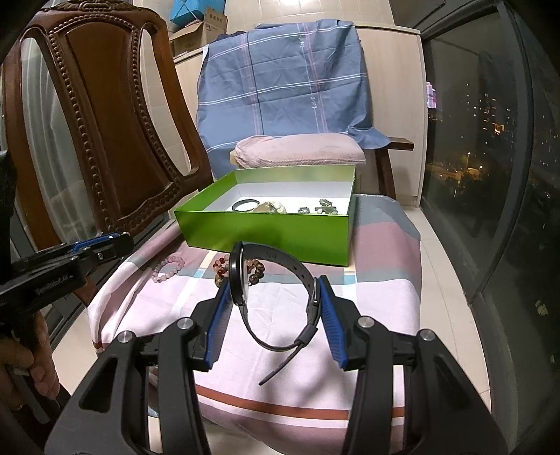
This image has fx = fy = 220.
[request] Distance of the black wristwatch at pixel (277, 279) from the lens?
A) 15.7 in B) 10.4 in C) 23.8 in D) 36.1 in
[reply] B
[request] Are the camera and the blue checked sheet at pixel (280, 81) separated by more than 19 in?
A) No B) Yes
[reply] B
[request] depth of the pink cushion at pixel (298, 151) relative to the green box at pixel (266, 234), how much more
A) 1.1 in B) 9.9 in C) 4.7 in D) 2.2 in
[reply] B
